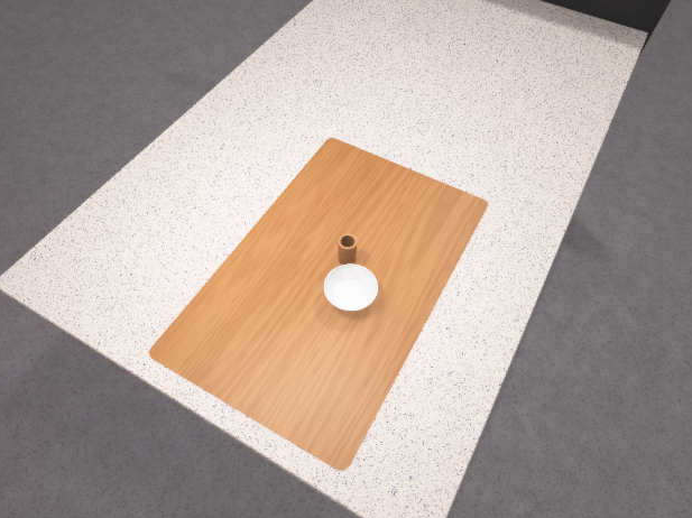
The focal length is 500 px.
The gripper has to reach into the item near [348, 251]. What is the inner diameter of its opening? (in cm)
2.8 cm
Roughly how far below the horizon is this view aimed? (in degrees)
56 deg
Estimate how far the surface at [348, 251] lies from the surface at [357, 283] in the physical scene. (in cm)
6.7 cm
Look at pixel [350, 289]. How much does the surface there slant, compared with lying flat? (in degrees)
0 deg
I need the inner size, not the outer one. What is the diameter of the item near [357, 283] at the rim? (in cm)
9.8 cm
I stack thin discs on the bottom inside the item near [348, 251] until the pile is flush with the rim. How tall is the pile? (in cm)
6.0 cm
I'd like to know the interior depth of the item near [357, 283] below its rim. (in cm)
2.9 cm
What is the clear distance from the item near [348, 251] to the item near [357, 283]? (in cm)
1.5 cm
